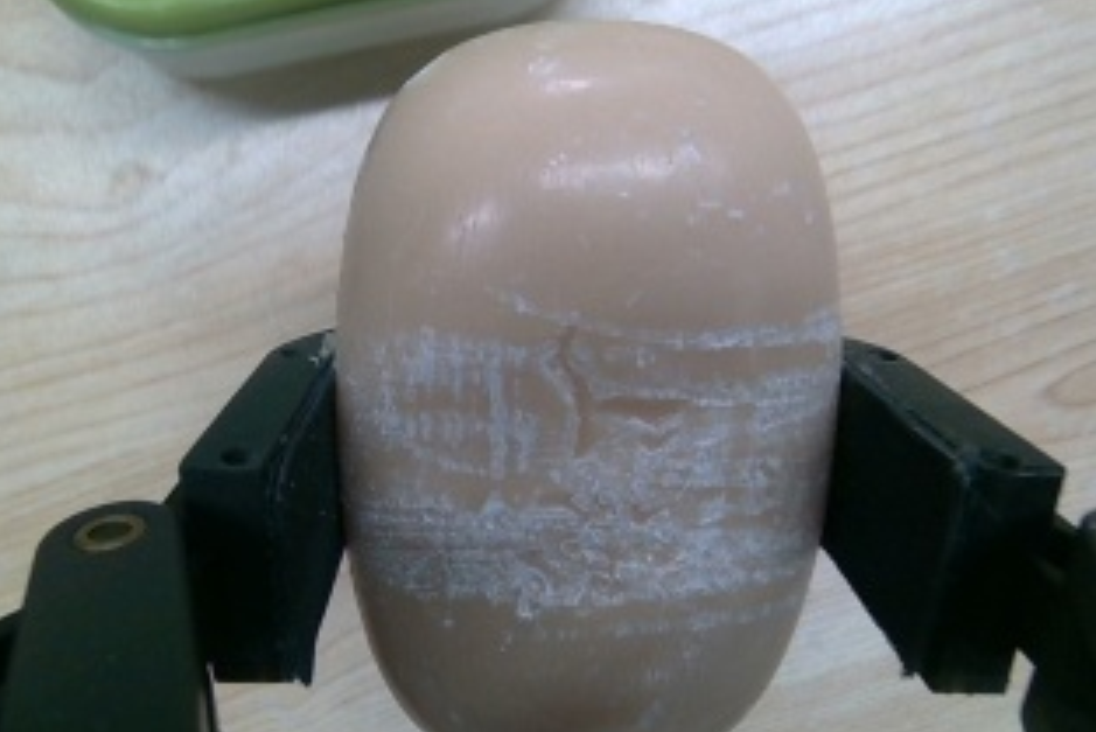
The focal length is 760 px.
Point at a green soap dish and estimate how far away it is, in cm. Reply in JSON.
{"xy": [215, 15], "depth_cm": 11.5}
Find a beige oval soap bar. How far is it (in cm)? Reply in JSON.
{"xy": [590, 327], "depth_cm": 6.9}
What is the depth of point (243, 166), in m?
0.150
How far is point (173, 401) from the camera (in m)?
0.156
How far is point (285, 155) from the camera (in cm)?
15.0
